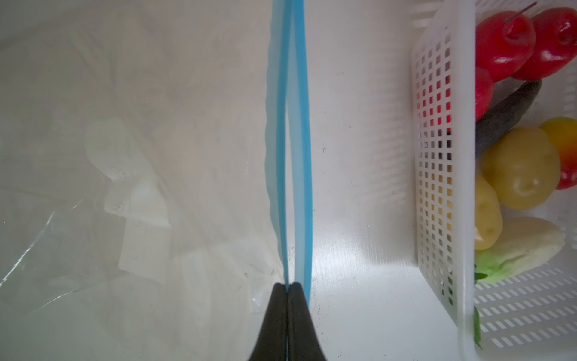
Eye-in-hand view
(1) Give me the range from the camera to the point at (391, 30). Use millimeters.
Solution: 238 mm
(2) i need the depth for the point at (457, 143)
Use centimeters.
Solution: 15.7 cm
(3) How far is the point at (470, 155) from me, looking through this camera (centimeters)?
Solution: 15.4 cm
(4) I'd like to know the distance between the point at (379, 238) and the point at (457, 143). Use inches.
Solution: 5.9 in
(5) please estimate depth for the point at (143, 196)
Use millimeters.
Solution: 234 mm
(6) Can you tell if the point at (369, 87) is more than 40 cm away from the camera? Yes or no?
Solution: no
